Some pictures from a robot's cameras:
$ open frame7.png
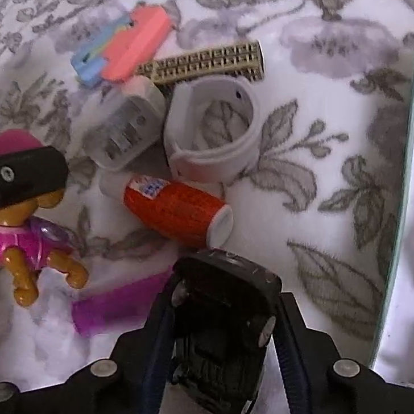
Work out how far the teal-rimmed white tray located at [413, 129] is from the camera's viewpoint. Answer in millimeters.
128
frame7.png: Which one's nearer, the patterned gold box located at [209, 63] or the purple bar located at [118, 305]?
purple bar
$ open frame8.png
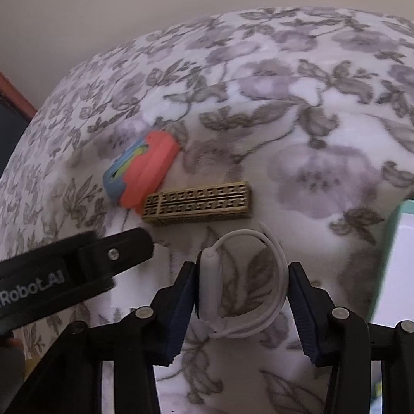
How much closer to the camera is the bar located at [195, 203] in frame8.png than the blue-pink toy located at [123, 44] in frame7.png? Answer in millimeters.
56
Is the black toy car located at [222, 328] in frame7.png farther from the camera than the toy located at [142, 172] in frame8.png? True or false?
false
